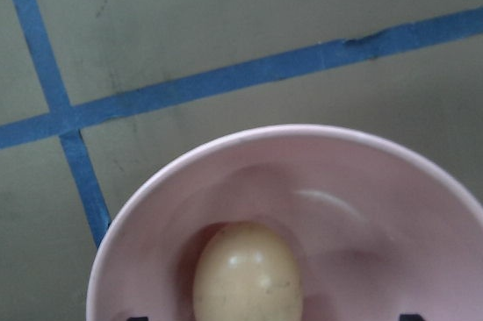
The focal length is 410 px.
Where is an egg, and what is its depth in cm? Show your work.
Location: (246, 295)
Edges: (192, 297), (303, 297)
Size in pixels = 303 − 192 = 111 px
Real size ≈ 4.3 cm
Distance from the camera = focal length × real size / size in pixels = 410 × 4.3 / 111 = 15.9 cm
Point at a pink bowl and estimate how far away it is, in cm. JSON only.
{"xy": [378, 214], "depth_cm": 15.5}
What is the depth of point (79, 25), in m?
0.17
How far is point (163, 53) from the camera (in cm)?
16.6
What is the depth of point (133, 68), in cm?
16.8
